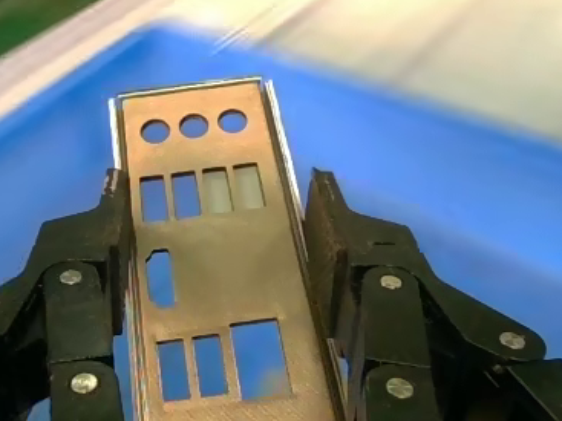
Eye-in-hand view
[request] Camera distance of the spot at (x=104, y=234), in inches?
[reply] It's 5.2 inches away.
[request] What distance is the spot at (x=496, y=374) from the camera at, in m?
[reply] It's roughly 0.109 meters from the lens.
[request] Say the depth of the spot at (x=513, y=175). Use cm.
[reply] Somewhere near 36.8 centimeters.
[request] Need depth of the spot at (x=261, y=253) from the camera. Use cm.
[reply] I'd say 16.0 centimeters.
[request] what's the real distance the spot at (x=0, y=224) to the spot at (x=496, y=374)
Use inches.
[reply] Roughly 13.5 inches.
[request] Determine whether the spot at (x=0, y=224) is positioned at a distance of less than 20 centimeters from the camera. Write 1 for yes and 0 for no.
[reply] 0
